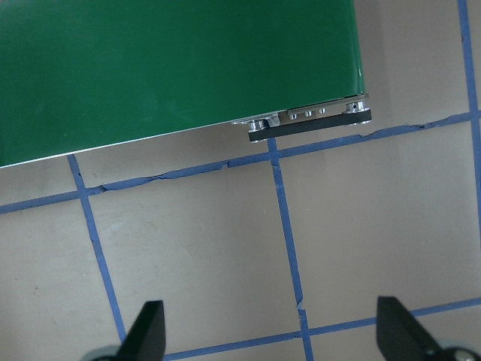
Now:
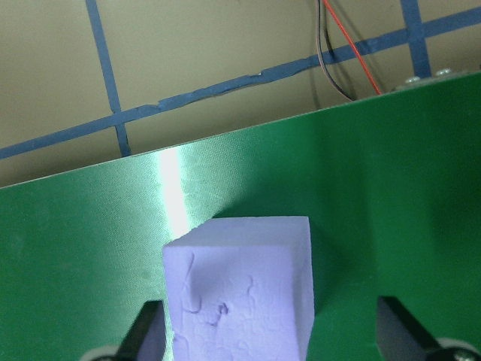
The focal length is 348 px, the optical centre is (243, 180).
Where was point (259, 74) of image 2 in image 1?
out of view
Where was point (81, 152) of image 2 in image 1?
out of view
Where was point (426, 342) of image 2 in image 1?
on the gripper
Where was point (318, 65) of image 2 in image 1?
out of view
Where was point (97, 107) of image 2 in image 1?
out of view
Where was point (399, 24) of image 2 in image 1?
out of view
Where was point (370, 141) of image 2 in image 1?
out of view
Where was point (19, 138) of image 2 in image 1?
out of view
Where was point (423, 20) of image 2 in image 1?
out of view
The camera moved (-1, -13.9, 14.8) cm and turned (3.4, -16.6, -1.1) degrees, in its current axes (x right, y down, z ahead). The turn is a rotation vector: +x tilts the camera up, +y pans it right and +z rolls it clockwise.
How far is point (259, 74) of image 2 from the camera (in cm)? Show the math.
In image 1: out of view, so can't triangulate
Estimated depth ≈ 26.2 cm
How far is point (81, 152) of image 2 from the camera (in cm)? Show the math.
In image 1: out of view, so can't triangulate
Estimated depth ≈ 31.6 cm
